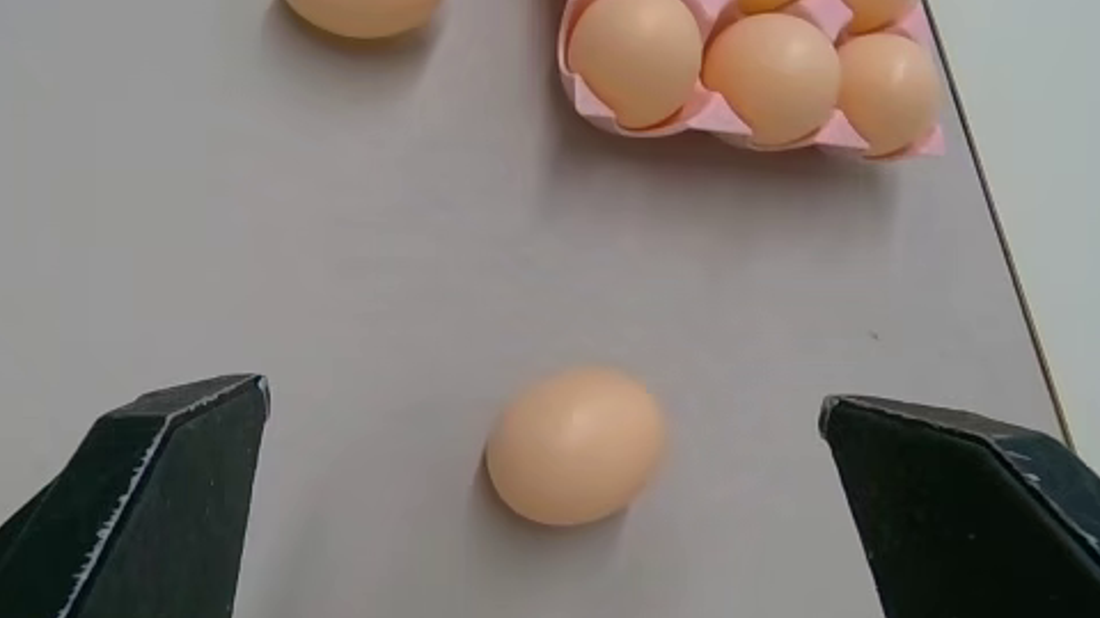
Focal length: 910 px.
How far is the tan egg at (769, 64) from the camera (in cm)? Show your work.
Real size ≈ 4.1 cm
Edges: (733, 23), (822, 125)
Size in pixels = sqrt((822 - 733)^2 + (125 - 23)^2) = 135 px
Depth = focal length * real size / size in pixels = 910 * 4.1 / 135 = 27.6 cm
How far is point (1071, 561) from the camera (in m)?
0.06
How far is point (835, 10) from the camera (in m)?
0.29
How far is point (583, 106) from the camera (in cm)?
24.6
